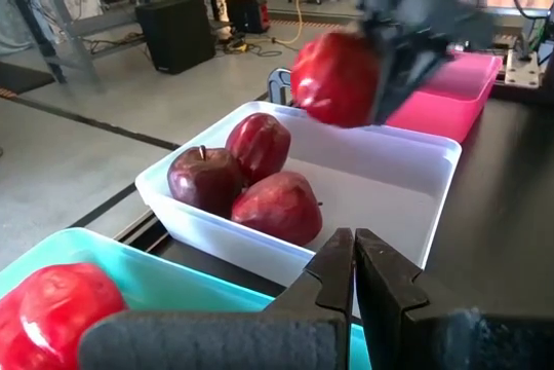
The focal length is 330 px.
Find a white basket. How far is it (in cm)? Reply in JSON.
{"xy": [426, 190], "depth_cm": 36.1}
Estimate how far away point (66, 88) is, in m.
2.945
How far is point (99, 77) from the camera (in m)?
3.146
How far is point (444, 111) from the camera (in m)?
0.431
